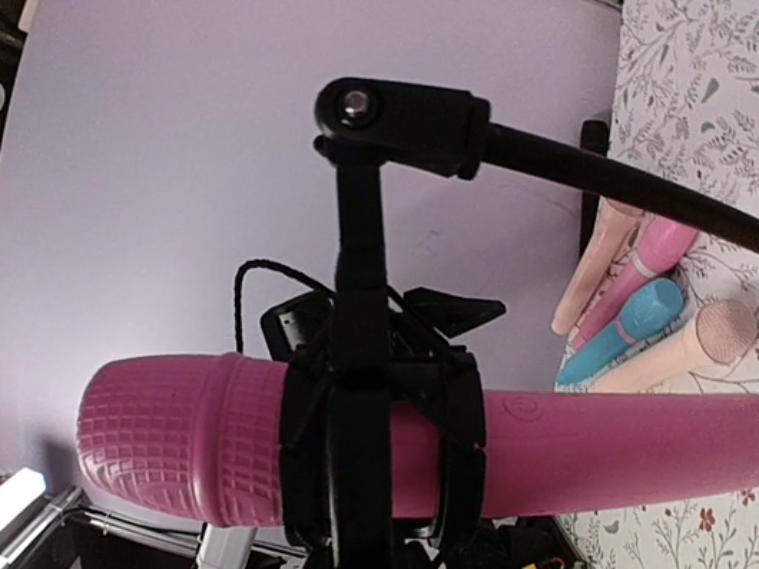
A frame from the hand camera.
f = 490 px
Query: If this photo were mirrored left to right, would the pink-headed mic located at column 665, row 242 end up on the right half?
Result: no
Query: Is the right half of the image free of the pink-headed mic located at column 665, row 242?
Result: no
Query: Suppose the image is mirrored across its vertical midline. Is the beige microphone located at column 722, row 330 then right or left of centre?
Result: left
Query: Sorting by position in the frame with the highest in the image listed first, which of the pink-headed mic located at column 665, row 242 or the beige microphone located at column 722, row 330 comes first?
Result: the pink-headed mic
